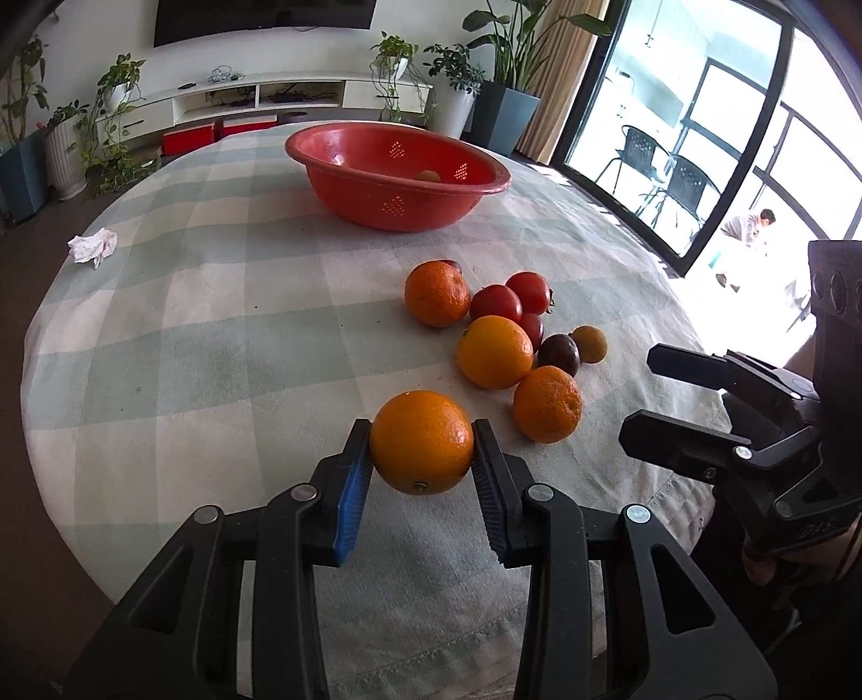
**Question:** Which would the camera see as farther away: the round orange or the table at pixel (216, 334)?
(1) the table
(2) the round orange
**Answer:** (1) the table

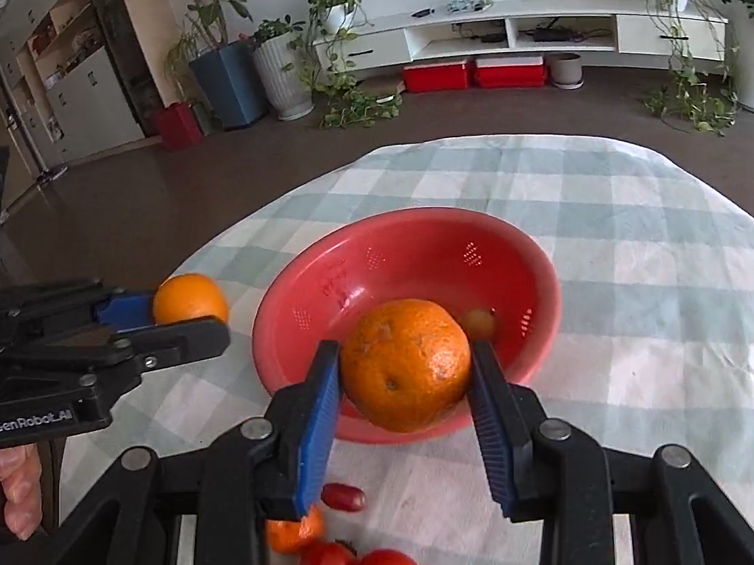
**Question:** Which would the camera see as farther away: the checked tablecloth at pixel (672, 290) or the rougher orange?
(1) the checked tablecloth
(2) the rougher orange
**Answer:** (1) the checked tablecloth

